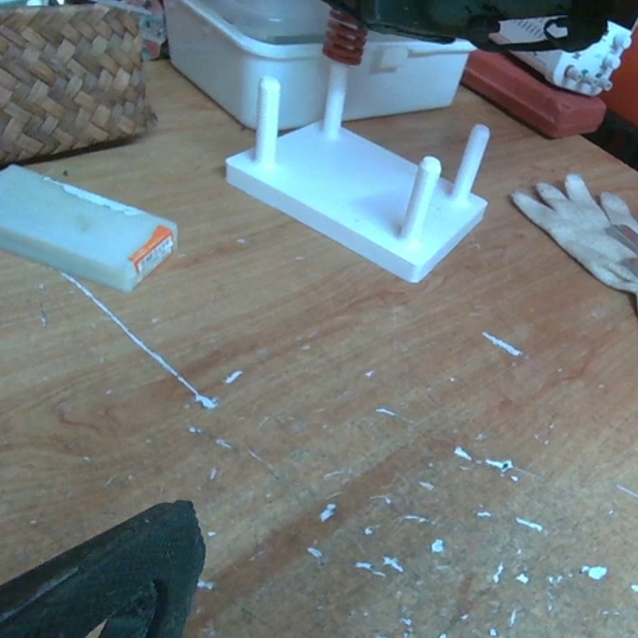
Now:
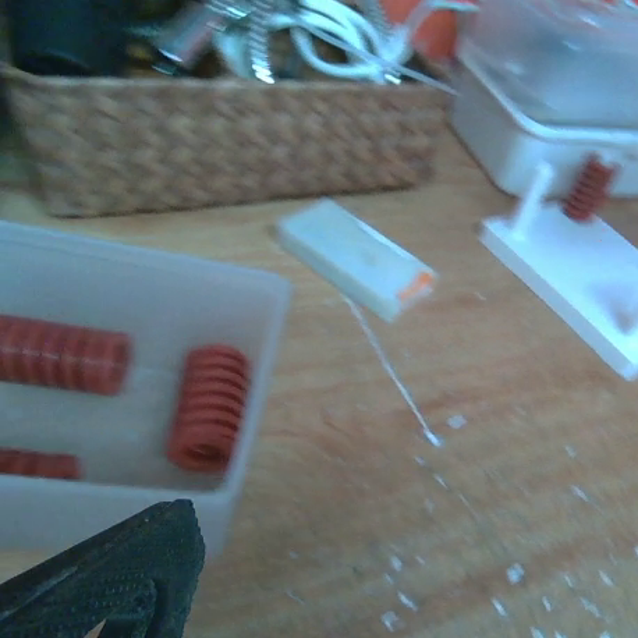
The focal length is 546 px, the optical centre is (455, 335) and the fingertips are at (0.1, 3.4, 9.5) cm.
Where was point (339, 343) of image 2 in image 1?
[64, 328]
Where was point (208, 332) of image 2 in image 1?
out of view
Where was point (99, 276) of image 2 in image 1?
out of view
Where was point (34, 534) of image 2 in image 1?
out of view
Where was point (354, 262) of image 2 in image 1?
[65, 232]
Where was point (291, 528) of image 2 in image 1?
[29, 555]
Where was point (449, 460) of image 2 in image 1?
[230, 419]
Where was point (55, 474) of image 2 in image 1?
out of view
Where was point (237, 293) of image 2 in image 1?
out of view
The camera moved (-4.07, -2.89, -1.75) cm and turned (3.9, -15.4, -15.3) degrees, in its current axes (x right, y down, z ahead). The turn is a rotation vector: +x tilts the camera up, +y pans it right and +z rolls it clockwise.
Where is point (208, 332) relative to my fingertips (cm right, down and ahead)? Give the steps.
In image 1: out of view, so can't triangulate
Depth by eye: about 24.9 cm
Right of the camera = (x - centre x) * depth / focal length = (208 - 455) * 24.9 / 546 = -11.3 cm
Down from the camera = (y - centre y) * depth / focal length = (332 - 335) * 24.9 / 546 = -0.1 cm
From the fingertips = (right, down, depth) - fingertips = (-11.3, -0.1, 24.9) - (0.1, 3.4, 9.5) = (-11.4, -3.5, 15.4) cm
Between the fingers? no
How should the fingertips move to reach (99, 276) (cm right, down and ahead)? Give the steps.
In image 1: out of view, so can't triangulate
Depth by eye: about 22.9 cm
Right of the camera: about -15.2 cm
Down from the camera: about -2.5 cm
From the fingertips = (right, down, depth) - fingertips = (-15.2, -2.5, 22.9) - (0.1, 3.4, 9.5) = (-15.3, -5.9, 13.4) cm
Between the fingers? no
